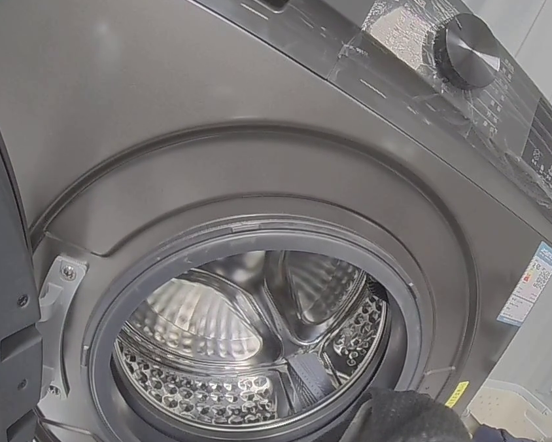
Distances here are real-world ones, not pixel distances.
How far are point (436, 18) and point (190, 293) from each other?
518mm

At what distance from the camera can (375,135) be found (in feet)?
0.76

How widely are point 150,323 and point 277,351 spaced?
243mm

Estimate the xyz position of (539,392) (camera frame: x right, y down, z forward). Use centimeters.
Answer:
(154.7, 110.7, 151.9)

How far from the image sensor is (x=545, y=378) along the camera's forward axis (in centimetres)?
146.6

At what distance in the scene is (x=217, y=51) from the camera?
0.20 meters

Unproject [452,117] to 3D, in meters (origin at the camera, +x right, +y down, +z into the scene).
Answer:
(0.133, -0.083, 0.232)

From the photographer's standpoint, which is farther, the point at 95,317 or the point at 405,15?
the point at 95,317

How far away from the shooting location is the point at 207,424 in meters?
0.40

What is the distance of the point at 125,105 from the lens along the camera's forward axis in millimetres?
205

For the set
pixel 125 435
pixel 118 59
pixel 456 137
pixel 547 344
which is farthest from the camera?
pixel 547 344

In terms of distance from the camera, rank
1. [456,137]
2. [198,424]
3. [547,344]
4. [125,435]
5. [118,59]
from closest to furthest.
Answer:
[118,59] < [456,137] < [125,435] < [198,424] < [547,344]

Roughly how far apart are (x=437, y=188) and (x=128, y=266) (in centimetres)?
24.3

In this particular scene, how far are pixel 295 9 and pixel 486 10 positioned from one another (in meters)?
0.86

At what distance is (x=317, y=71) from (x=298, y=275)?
44.2cm

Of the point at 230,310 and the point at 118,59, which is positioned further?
the point at 230,310

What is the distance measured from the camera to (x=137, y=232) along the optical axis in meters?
0.24

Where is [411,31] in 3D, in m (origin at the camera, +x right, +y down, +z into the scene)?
(0.086, -0.134, 0.204)

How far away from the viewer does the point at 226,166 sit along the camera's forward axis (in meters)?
0.23

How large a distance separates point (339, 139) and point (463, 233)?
0.15 metres

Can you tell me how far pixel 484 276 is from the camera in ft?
0.99

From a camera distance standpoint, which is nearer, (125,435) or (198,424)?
(125,435)

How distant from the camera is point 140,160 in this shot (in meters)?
0.22
